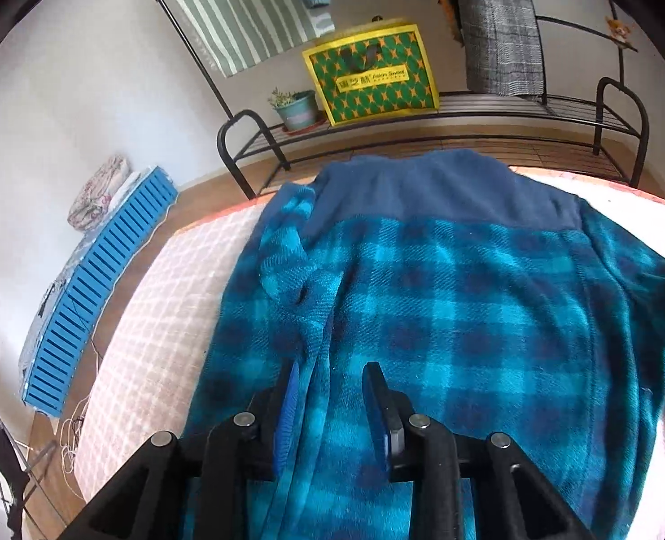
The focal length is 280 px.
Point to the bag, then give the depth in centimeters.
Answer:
(375,76), 61.4 centimeters

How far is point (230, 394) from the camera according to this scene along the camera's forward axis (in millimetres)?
202

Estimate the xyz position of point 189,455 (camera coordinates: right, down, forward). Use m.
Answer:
(-0.043, 0.054, 0.060)

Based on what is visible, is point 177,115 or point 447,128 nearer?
point 447,128

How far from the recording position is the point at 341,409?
0.175 m

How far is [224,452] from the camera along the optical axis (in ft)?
0.185

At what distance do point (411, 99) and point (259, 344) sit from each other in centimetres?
74.0

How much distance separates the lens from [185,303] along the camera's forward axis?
368mm

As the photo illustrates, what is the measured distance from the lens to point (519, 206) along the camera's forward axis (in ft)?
0.713

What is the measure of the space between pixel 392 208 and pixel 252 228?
0.725 feet

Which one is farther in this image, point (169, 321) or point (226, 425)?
point (169, 321)

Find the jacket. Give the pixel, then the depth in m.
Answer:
(458, 298), 0.196 m

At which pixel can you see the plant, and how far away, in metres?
(295, 105), 0.791 metres

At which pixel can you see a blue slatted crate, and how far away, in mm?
(99, 289), 1262 mm

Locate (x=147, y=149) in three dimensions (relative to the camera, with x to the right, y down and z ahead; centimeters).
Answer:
(-130.8, -90.1, 152.1)

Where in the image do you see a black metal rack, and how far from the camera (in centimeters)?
(413,119), 69.2 centimeters

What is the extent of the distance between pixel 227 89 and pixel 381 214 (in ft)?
4.359

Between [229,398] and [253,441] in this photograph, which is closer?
[253,441]

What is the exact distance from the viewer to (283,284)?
23.0cm

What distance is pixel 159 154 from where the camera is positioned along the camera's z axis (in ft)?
5.097

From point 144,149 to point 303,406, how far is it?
2.135m

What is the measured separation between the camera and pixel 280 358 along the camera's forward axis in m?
0.203
